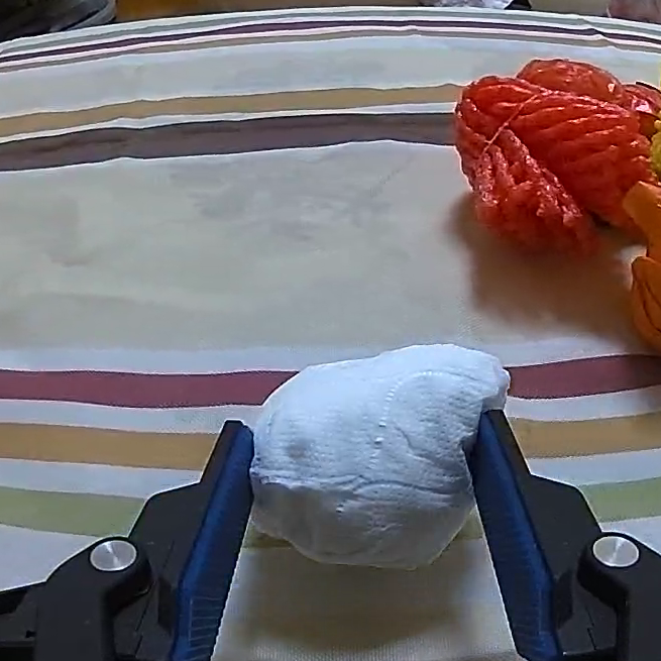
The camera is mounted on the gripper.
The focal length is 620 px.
the white tissue ball located at [361, 476] distance from lens: 0.109m
width (the white tissue ball located at [361, 476]): 0.040m
